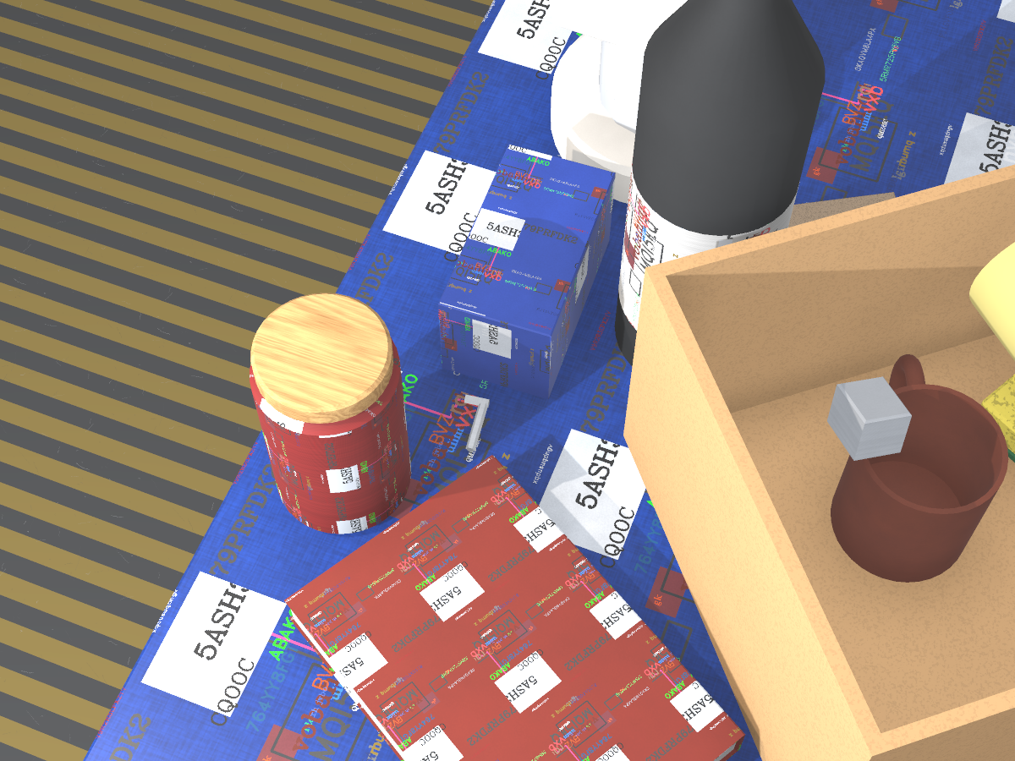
distance camera to the hex key at (477, 419):
936 millimeters
the spot at (135, 752) distance from the hex key at (477, 419):
265 millimeters
depth at the block at (869, 418):
798 millimeters
camera range to the mug at (924, 473):
915 millimeters
the box at (526, 271) distance to camera:
911 millimeters
line length the box at (526, 271) to the spot at (340, 512):
173 millimeters
the spot at (862, 392) depth value:
813 millimeters
